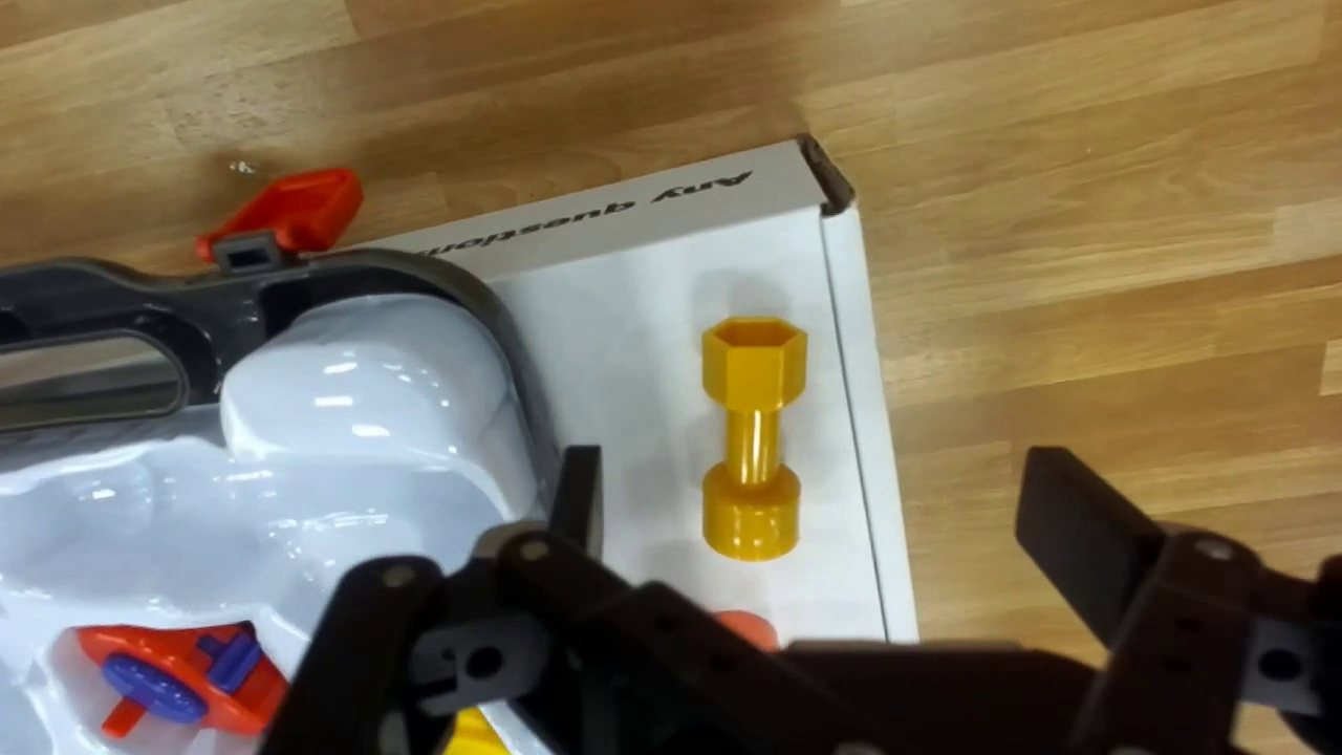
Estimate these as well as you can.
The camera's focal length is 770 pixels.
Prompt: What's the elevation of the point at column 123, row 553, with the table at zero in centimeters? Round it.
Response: 15

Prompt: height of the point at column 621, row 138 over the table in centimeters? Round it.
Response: 0

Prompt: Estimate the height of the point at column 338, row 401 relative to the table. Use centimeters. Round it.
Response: 18

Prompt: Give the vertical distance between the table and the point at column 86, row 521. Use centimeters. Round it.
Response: 14

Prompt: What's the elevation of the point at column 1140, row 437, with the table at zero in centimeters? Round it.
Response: 0

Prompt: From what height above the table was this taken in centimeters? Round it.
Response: 33

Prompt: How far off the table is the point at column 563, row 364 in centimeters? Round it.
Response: 12

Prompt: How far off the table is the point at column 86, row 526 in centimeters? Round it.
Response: 14

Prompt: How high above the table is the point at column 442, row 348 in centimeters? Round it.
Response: 17

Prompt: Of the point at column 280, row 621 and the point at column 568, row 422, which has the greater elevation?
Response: point at column 280, row 621

